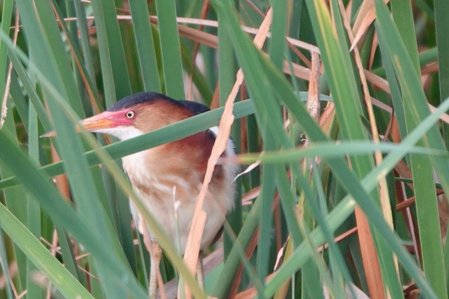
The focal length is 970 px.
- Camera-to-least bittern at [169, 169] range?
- 25.4 inches
